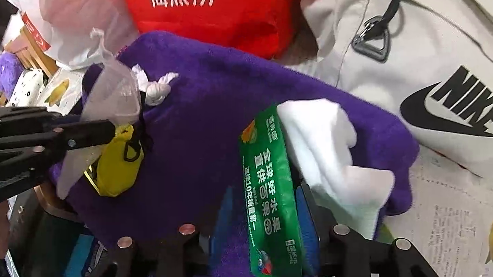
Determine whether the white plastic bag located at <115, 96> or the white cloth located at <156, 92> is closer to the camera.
The white plastic bag

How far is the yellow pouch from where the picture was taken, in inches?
About 5.8 in

